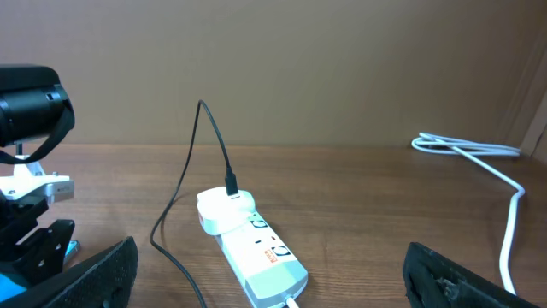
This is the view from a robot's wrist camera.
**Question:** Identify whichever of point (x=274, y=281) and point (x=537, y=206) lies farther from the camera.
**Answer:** Point (x=537, y=206) is deeper.

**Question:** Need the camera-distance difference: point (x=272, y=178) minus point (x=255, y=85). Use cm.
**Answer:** -8.6 centimeters.

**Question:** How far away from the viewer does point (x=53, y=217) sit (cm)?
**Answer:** It's roughly 40.7 centimeters from the lens.

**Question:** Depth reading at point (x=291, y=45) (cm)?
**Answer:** I'd say 55.7 centimeters.

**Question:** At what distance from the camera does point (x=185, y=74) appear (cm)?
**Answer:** 58.7 centimeters.

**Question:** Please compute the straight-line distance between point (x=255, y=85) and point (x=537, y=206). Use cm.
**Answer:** My estimate is 52.8 centimeters.

